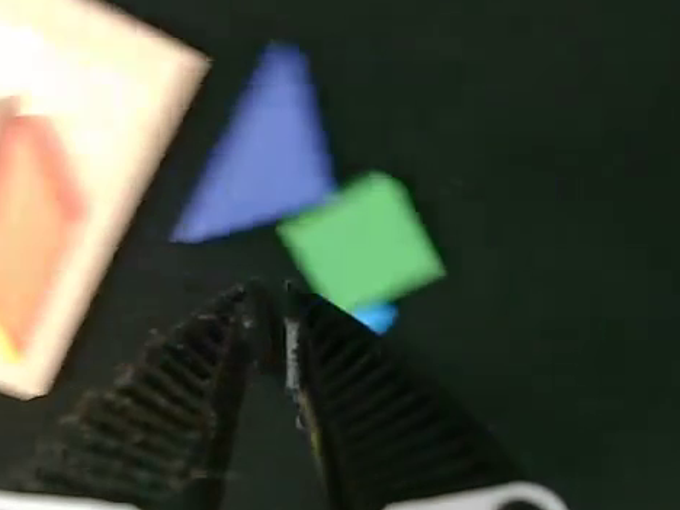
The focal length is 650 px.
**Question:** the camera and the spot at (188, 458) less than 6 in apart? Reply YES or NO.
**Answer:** YES

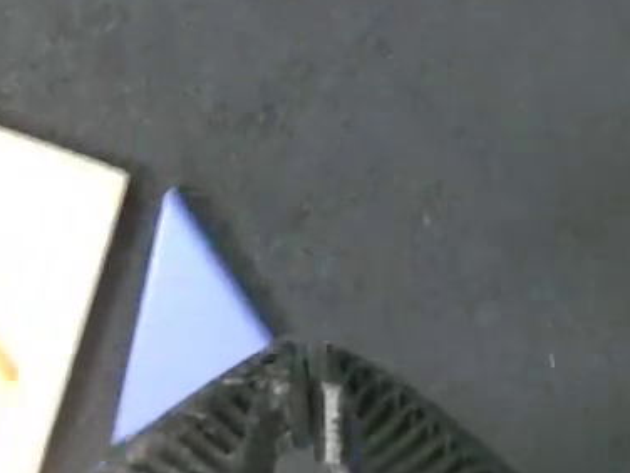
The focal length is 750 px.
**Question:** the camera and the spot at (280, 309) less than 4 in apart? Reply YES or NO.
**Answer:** NO

